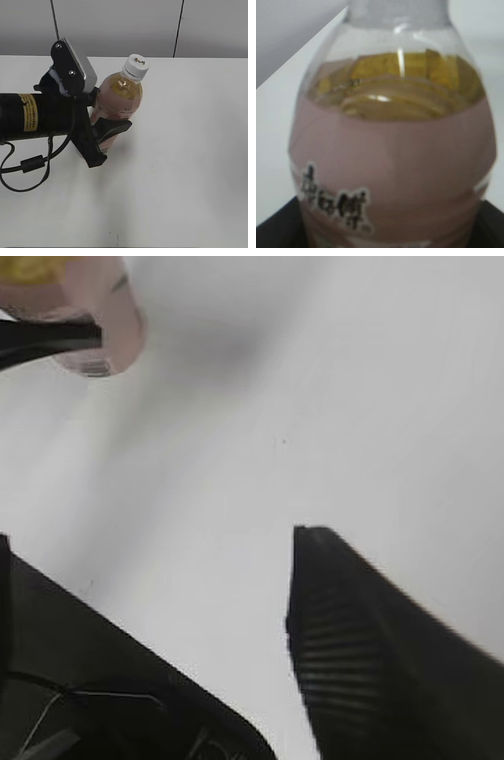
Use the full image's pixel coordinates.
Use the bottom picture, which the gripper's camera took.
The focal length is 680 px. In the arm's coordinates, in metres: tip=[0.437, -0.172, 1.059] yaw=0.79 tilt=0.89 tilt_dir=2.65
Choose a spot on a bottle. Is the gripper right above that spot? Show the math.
Bottle: pixel (78, 273)
Where the gripper would land: (320, 686)
Gap right in the image ≈ -0.066 m
Gap up in the image ≈ 0.159 m
Image right, in the arm's axes = (cos(yaw), sin(yaw)) = (cos(0.79), sin(0.79)) = (0.704, 0.710)
Image up, in the arm's axes = (-sin(yaw), cos(yaw)) = (-0.710, 0.704)
Move = gap right · image right + gap up · image up = -0.066 · (0.704, 0.710) + 0.159 · (-0.710, 0.704) = (-0.159, 0.065) m
Target = tip + move = (0.437, -0.172) + (-0.159, 0.065) = (0.278, -0.107) m
Length of the move = √((-0.159)² + 0.065²) = 0.172 m
Lined up (within 0.02 m)? 0.172 ≥ 0.02, so no
